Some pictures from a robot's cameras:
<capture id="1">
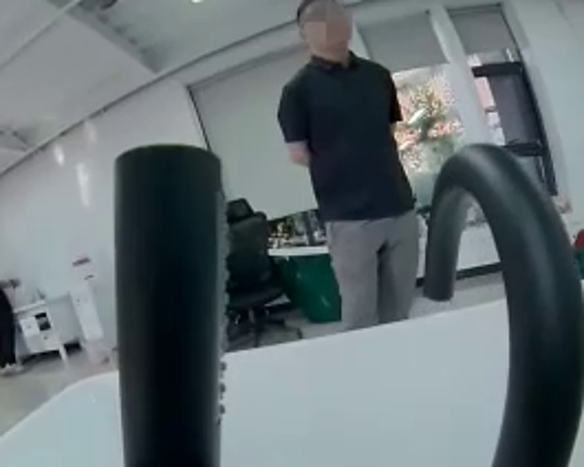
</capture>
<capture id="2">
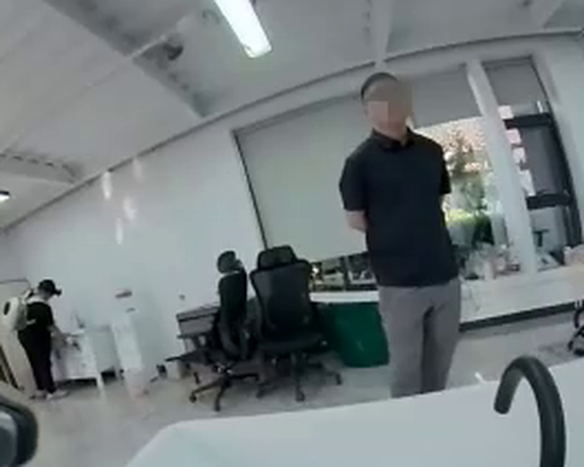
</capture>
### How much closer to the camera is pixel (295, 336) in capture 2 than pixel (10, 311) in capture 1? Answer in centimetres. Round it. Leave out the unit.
49

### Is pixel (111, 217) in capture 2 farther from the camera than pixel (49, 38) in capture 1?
yes

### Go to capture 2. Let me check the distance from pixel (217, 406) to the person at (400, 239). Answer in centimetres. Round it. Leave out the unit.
186

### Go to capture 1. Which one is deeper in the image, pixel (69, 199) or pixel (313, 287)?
pixel (69, 199)

